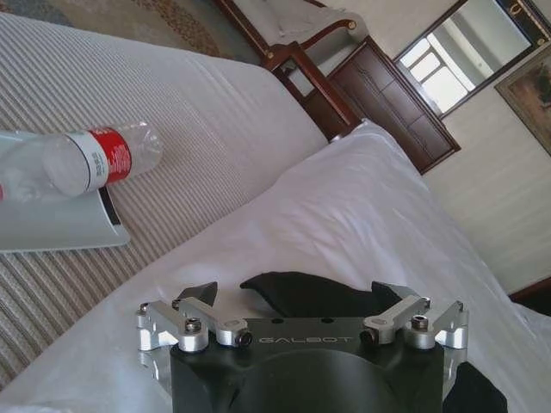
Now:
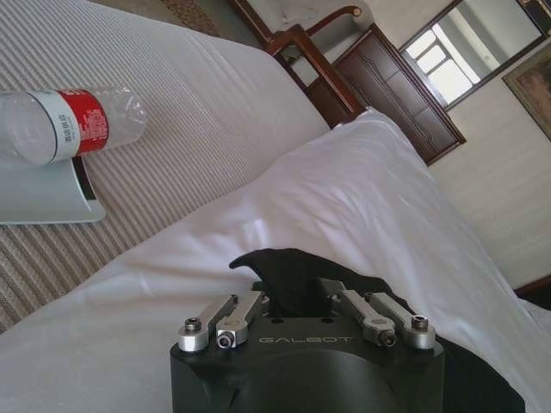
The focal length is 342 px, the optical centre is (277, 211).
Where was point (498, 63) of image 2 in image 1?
[492, 70]
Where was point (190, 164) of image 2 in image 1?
[199, 186]
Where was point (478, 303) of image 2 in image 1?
[469, 309]
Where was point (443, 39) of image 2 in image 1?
[437, 46]
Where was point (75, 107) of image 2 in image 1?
[104, 145]
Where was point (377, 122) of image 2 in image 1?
[372, 135]
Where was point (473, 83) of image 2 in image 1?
[467, 90]
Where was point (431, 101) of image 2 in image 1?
[426, 109]
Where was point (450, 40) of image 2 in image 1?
[444, 47]
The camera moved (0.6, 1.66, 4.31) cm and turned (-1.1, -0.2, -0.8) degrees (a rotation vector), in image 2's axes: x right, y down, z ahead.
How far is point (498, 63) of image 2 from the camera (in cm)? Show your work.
Match in image 1: (492, 70)
Lens distortion: small
Without the rotation = (492, 70) rotated by (1.1, 0.2, 0.8) degrees = (497, 65)
Disparity in y = 65 − 63 = 2 px, too small to triangulate
Depth ≈ 274.1 cm
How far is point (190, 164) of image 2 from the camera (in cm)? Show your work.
Match in image 1: (199, 186)
Lens distortion: small
Without the rotation = (199, 186) rotated by (1.1, 0.2, 0.8) degrees = (201, 178)
Disparity in y = 178 − 164 = 14 px
Pixels from centre = 178 − 211 = -33 px
Depth = (focal length × move down − pixels from centre × move ahead) ÷ disparity = (342 × 1.66 − (-33) × 4.31) ÷ 14 = (567.72 − (-142.23)) ÷ 14 = 709.95 ÷ 14 = 50.7 cm
